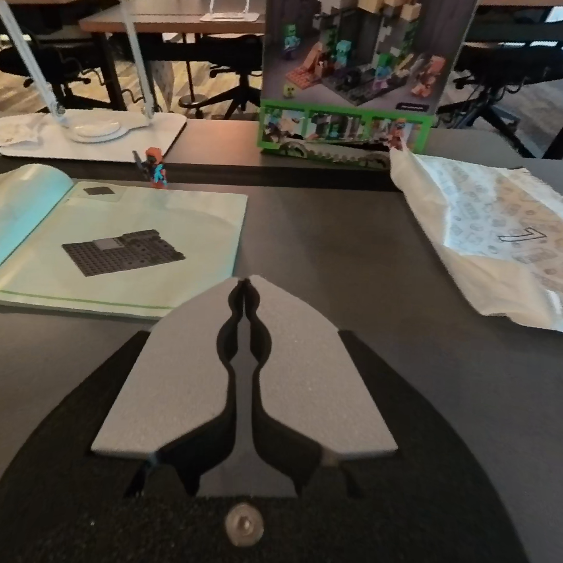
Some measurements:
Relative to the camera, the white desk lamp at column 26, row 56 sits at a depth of 15 inches.
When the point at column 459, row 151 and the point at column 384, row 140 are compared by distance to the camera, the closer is the point at column 384, row 140.
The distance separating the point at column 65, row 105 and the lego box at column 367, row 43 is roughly 93 inches.
